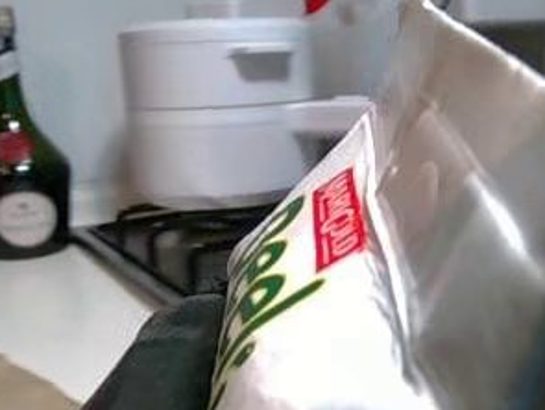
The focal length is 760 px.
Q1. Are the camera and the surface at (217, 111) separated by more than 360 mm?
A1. yes

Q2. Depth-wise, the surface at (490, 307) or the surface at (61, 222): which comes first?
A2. surface at (490, 307)

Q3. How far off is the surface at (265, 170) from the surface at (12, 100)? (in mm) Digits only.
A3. 249

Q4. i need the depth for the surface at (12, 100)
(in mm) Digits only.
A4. 734

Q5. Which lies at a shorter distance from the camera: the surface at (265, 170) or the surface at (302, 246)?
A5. surface at (302, 246)

